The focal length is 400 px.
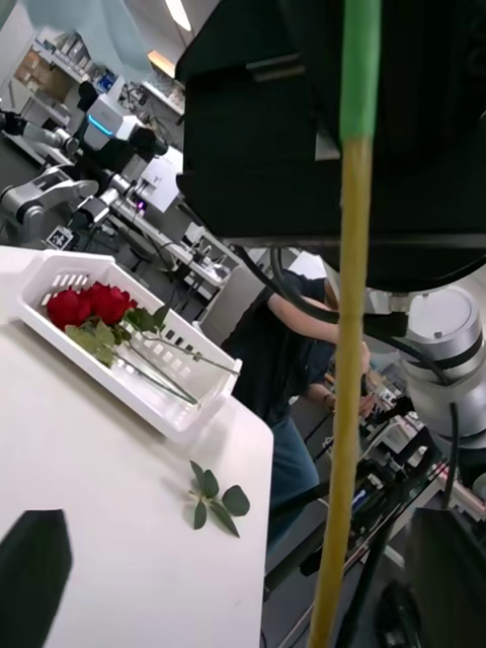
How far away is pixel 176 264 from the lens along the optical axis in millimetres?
3929

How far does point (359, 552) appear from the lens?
1113mm

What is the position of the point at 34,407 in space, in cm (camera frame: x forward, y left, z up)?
(48.9, 25.5, -10.3)

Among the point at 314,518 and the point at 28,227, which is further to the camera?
the point at 314,518

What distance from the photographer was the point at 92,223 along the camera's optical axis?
6.381ft

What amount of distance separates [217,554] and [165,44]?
6282mm

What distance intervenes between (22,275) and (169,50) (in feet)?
19.531

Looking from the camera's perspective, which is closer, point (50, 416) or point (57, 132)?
point (50, 416)

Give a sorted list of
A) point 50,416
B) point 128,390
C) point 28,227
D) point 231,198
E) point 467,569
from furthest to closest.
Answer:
point 28,227 → point 128,390 → point 50,416 → point 231,198 → point 467,569

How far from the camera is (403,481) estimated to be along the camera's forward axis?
3.385 ft

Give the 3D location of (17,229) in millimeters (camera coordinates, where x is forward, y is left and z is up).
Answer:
(1924, 1089, 465)

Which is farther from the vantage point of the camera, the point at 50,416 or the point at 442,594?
the point at 50,416

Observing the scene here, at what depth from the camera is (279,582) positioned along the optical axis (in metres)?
1.053

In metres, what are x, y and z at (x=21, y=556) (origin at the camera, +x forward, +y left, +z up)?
(0.082, 0.046, -0.049)

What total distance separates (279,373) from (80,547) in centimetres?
101.3

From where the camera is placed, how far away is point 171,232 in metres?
3.100

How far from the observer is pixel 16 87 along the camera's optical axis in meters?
5.742

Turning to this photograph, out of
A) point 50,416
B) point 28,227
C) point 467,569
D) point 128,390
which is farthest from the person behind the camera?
point 28,227

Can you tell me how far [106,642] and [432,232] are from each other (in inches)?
15.31

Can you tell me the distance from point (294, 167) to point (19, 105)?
24.168ft

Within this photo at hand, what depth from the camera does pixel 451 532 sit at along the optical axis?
92 mm

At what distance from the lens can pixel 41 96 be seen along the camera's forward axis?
5869 millimetres

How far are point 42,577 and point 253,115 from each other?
0.124 metres
